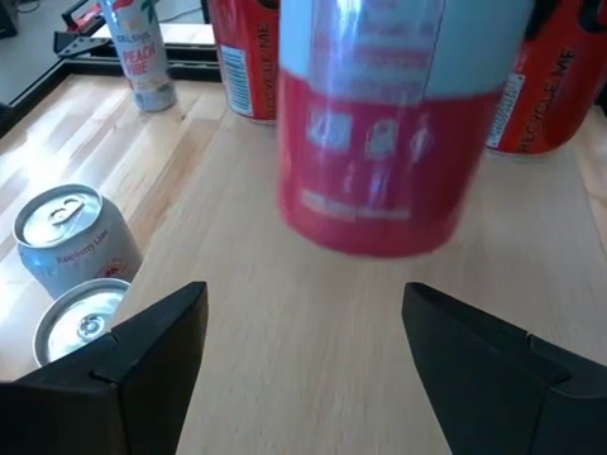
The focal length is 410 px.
**Question:** What's the camera depth reading for the spot at (420, 56)?
**Answer:** It's 9.2 centimeters away.

**Question:** Quick one: the can at (380, 139) nearer the lens than the light-wood shelf at (244, 216)? Reply YES or NO.
**Answer:** YES

**Question:** dist the can at (380, 139) to the light-wood shelf at (244, 216)?
**Answer:** Around 10.7 centimeters.

**Question:** From the camera, how far is the spot at (312, 311)?
**Answer:** It's 16.4 centimeters away.

**Question:** Please compute the straight-line distance between the spot at (524, 111) and the spot at (266, 363).
**Answer:** I'd say 16.0 centimeters.

